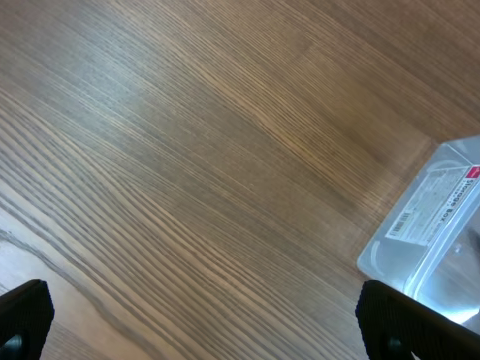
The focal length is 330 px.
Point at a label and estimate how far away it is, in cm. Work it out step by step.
Location: (443, 189)
Endpoints: (406, 241), (459, 167)
Apparent span = √((459 - 406)² + (241 - 167)²) = 91 px
Real span ≈ 7.9 cm
Distance from the camera = focal length · real span / apparent span = 330 · 7.9 / 91 = 28.6 cm
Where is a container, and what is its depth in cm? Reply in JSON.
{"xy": [421, 255], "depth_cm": 24.2}
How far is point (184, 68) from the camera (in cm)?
31.5
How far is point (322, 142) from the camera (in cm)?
32.5
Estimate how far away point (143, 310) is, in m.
0.32
